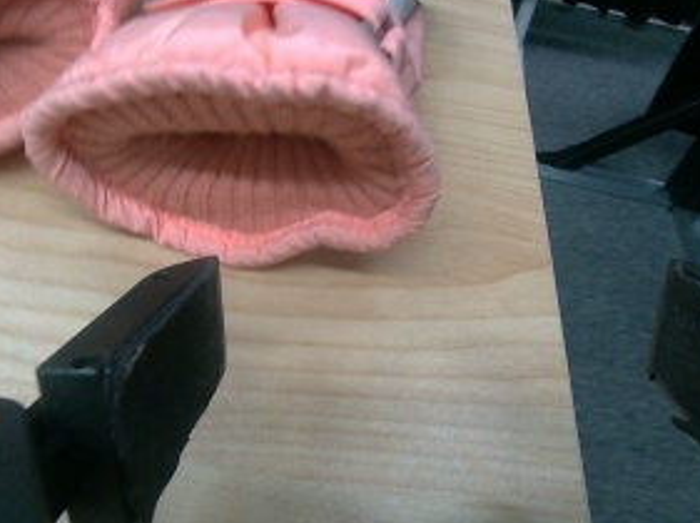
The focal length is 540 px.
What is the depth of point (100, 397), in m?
0.06
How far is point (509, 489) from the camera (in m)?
0.12
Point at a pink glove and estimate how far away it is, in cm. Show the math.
Position in the image: (285, 56)
Opposite edges: (31, 115), (417, 115)
Apparent span = 417 - 31 = 386 px
Actual span ≈ 8.5 cm
Distance = focal length * actual span / apparent span = 540 * 8.5 / 386 = 11.9 cm
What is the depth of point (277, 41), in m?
0.12
